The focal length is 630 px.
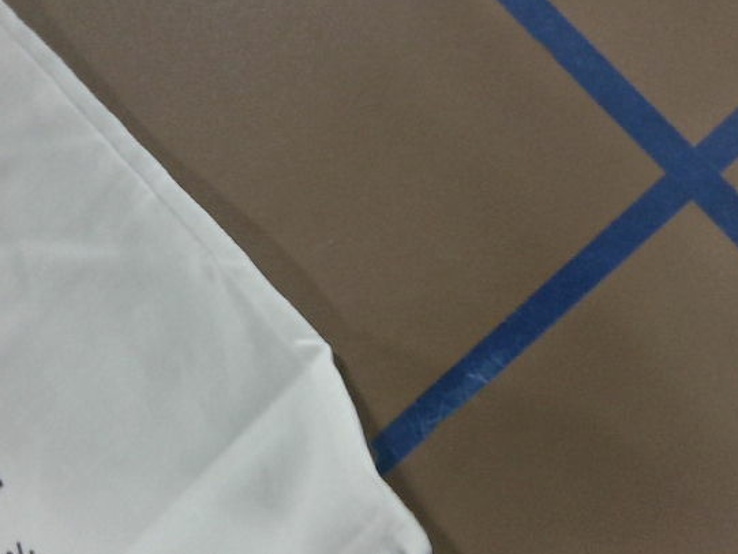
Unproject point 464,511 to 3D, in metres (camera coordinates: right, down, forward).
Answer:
(0.027, 0.067, 0.184)

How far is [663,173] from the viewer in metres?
0.176

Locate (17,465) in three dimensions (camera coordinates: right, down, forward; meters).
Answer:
(-0.109, 0.059, 0.196)

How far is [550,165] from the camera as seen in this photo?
0.179 metres

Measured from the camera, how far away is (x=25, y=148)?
7.62 inches

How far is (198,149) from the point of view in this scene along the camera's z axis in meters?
0.190

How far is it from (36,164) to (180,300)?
2.47 inches

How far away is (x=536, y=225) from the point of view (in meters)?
0.180

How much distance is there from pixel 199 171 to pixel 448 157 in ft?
0.245

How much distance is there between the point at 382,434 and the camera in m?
0.186

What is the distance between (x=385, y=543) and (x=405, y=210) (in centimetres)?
9.3

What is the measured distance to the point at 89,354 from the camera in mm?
193

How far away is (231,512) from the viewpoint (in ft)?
0.616

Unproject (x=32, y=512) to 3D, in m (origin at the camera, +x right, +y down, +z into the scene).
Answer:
(-0.104, 0.073, 0.195)

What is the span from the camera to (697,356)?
0.579 feet

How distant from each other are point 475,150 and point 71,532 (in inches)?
6.59

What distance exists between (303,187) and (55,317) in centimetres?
8.7

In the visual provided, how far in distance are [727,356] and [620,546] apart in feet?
0.200
